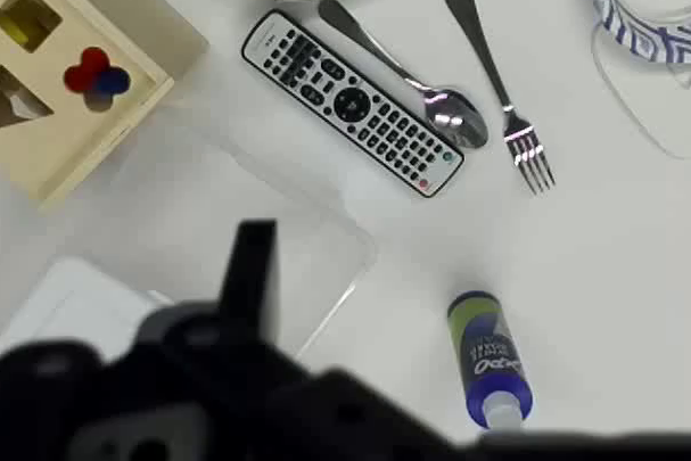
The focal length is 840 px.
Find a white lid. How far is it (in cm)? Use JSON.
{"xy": [82, 307], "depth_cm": 62.0}
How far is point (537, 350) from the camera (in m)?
0.785
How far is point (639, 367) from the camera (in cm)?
79.3
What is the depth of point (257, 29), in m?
0.661
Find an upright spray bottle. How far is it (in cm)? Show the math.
Location: (486, 353)
Opposite edges: (459, 367), (518, 354)
Span in pixels = √((518 − 459)² + (367 − 354)²) = 60 px
Actual span ≈ 4.7 cm
Depth = focal length × actual span ÷ span in pixels = 840 × 4.7 ÷ 60 = 65.8 cm
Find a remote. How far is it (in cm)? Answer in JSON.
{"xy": [350, 103], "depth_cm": 67.8}
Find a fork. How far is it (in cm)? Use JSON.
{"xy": [492, 51], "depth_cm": 69.7}
